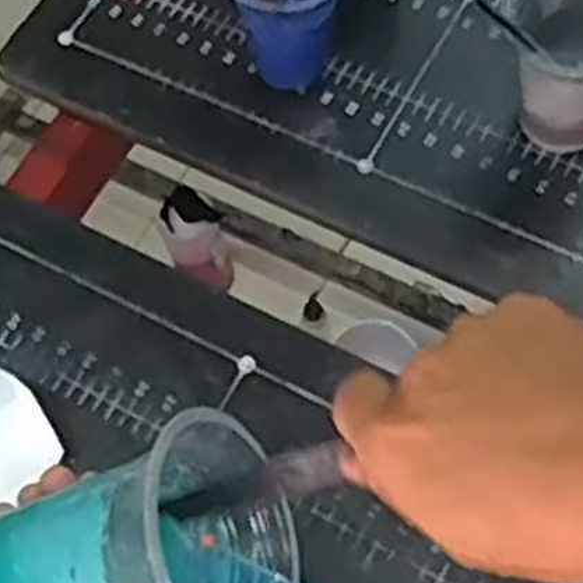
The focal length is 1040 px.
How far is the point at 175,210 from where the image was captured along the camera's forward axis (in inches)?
54.07

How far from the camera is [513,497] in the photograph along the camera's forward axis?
297 mm

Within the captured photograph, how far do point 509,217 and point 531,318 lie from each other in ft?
1.140

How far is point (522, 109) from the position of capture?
660 mm

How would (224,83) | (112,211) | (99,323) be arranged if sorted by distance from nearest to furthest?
(99,323) → (224,83) → (112,211)

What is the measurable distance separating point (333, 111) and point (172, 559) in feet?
1.239

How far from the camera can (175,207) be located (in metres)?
1.367

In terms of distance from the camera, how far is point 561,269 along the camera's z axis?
64.8 centimetres

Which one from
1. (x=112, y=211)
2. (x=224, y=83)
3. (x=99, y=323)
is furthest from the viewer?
(x=112, y=211)

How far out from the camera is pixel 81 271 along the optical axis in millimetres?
671

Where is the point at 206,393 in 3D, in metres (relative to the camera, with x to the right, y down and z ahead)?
(-0.052, 0.062, 0.632)

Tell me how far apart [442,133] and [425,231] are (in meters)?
0.069

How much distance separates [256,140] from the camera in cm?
70.3

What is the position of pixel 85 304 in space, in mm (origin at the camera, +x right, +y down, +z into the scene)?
(-131, 8, 662)

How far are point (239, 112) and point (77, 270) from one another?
0.156 meters

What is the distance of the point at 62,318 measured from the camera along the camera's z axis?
0.660 meters

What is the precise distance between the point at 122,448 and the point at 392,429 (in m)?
0.329

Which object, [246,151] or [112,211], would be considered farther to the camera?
[112,211]

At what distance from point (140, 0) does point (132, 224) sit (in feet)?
3.090

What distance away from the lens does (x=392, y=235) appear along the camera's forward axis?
675mm

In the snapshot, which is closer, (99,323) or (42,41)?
(99,323)

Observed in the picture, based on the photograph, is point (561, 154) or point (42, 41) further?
point (42, 41)

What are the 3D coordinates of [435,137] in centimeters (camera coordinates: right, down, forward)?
(9.6, -10.2, 68.5)
